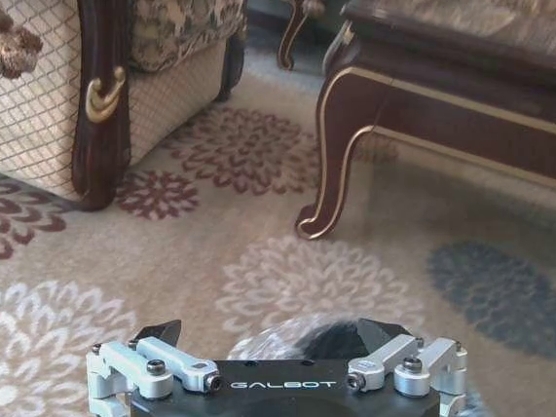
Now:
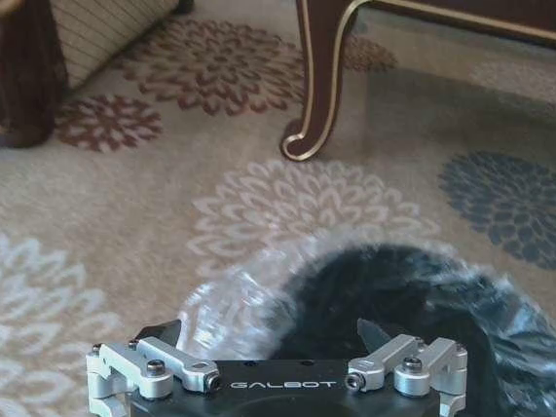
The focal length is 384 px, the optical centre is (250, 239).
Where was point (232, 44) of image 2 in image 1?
[260, 131]
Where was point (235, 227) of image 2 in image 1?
[254, 291]
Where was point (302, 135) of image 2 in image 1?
[314, 218]
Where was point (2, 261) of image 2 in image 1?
[73, 303]
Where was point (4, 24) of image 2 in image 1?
[98, 127]
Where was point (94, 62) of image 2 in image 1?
[150, 145]
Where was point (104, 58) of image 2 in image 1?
[157, 141]
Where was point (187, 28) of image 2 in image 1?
[223, 115]
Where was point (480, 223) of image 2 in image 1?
[458, 304]
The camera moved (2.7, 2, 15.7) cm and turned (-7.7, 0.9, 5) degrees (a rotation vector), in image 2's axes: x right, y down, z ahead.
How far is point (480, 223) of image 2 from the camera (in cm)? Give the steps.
Match in image 1: (458, 304)
Lens distortion: small
Without the rotation = (458, 304) rotated by (7.7, -0.9, -5) degrees = (451, 234)
Shift in x = 451 - 480 = -29 px
Pixels from centre = 451 - 250 = 201 px
Depth = (focal length * move right - pixels from centre * move ahead) / shift = (384 * 2.7 - 201 * 15.7) / (-29) = (1036.8 - 3155.7) / (-29) = -2118.9 / (-29) = 73.1 cm
